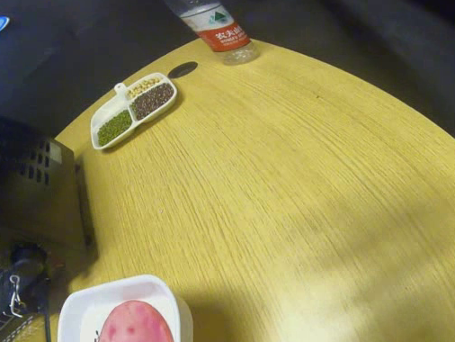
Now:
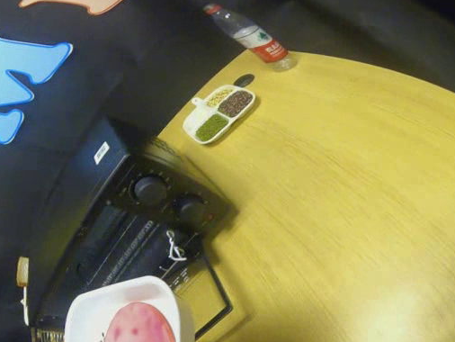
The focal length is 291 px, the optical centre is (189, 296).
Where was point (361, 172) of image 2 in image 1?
[232, 247]
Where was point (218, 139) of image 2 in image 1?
[115, 145]
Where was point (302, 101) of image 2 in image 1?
[227, 109]
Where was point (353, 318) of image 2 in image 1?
out of view
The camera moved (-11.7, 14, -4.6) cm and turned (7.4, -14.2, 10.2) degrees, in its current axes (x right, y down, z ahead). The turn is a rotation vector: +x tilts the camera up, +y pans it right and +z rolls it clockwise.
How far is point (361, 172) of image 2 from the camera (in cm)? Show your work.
In image 1: (232, 247)
Lens distortion: too large to triangulate
Estimated depth ≈ 26.3 cm
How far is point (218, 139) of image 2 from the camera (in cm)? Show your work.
In image 1: (115, 145)
Lens distortion: too large to triangulate
Estimated depth ≈ 48.5 cm
